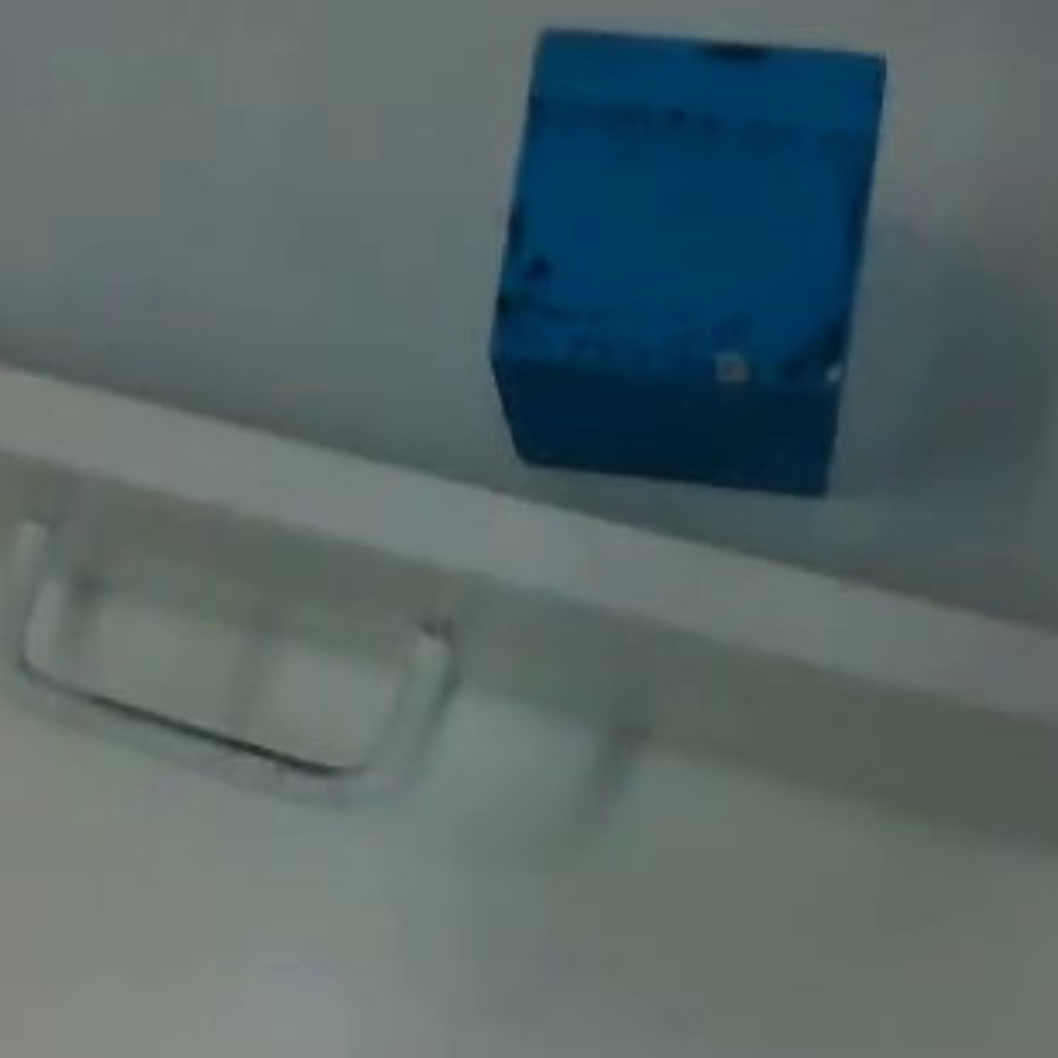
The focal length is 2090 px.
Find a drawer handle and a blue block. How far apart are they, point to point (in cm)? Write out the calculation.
Drawer handle: pixel (173, 740), depth ≈ 35.3 cm
Blue block: pixel (692, 190), depth ≈ 30.1 cm
Offset in the image plane ≈ 11.2 cm
Depth offset = 35.3 - 30.1 = 5.2 cm
Straight-line distance = √(offset in the image plane² + depth offset²) = √(11.2² + 5.2²) = 12.3 cm
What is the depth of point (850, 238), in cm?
29.7
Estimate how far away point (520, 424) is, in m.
0.331
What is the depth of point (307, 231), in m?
0.373
